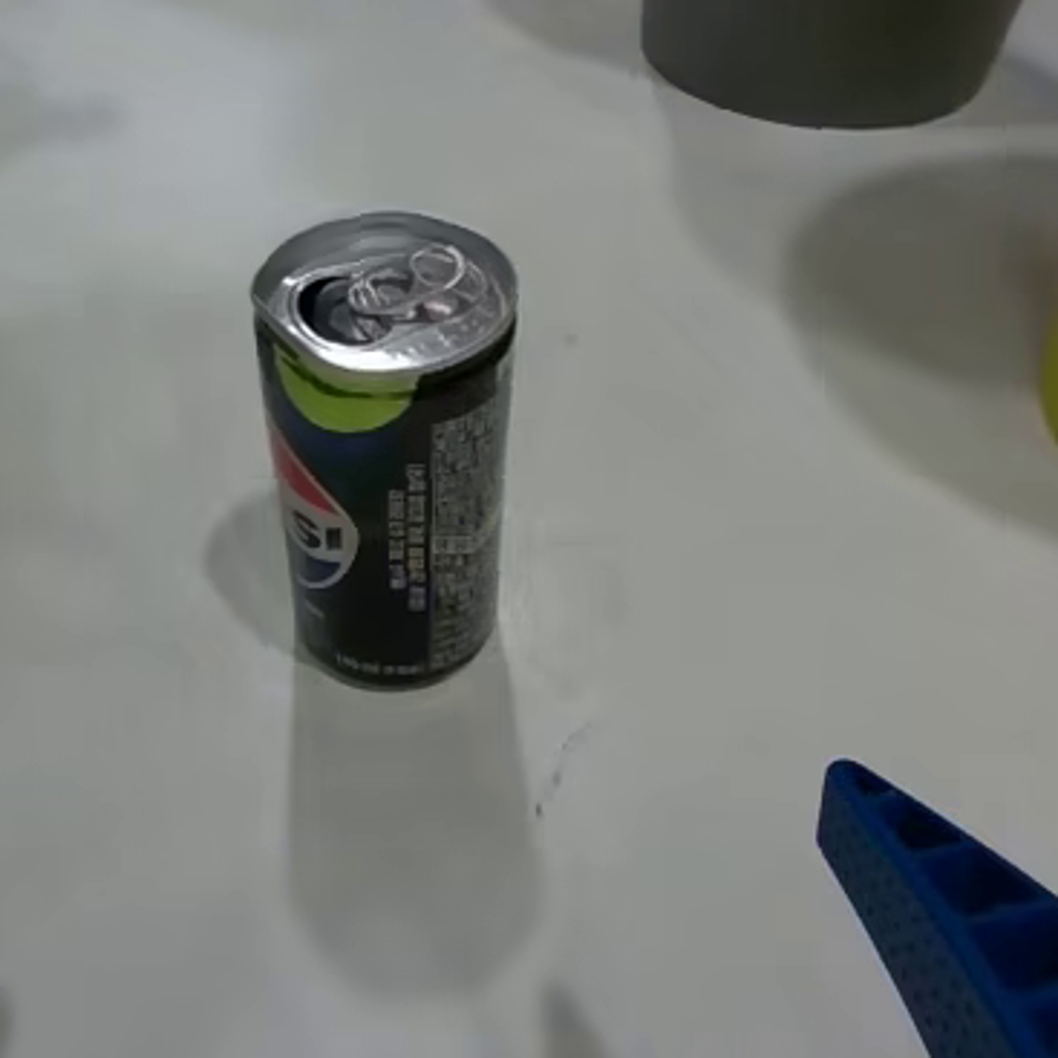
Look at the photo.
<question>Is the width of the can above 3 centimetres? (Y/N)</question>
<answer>Y</answer>
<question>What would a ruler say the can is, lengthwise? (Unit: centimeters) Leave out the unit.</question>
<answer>10.8</answer>
